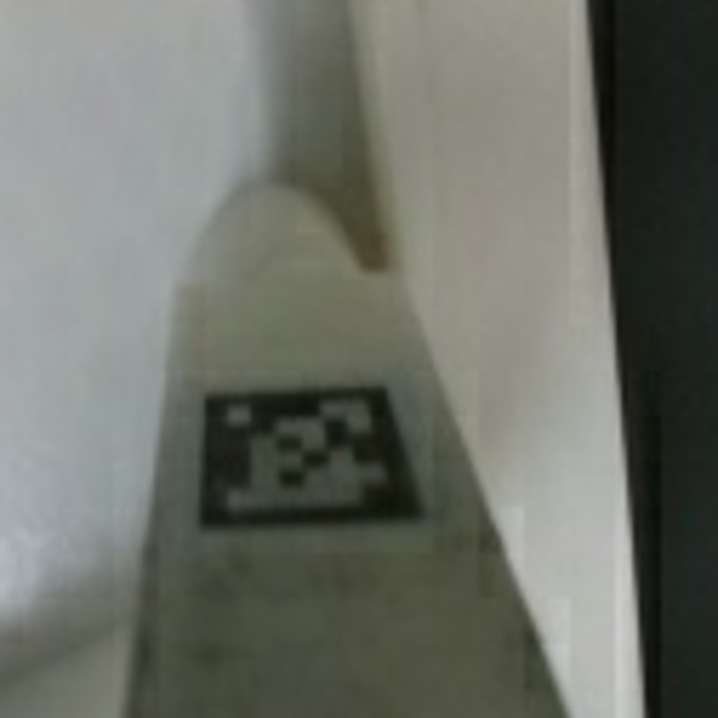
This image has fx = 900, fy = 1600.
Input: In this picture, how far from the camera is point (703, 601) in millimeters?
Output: 173
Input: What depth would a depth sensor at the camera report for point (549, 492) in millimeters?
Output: 132
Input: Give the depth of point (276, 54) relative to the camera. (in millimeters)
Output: 142
